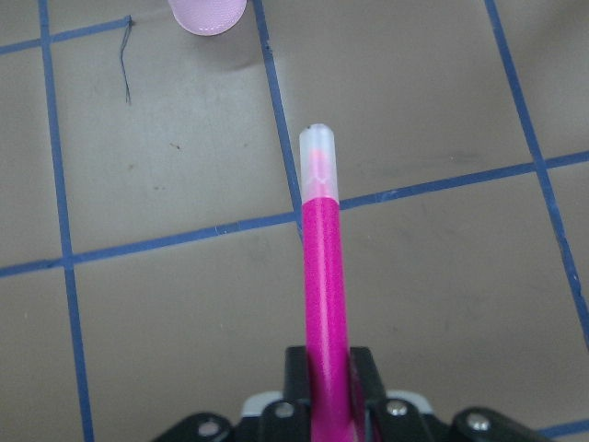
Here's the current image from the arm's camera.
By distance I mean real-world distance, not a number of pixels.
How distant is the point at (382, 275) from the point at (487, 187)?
13.4 cm
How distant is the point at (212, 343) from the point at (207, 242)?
9.7 cm
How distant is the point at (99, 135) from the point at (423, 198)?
33.9 cm
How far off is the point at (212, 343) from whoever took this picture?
41.0 cm
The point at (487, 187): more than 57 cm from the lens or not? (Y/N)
N
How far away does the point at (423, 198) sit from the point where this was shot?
41.8 cm
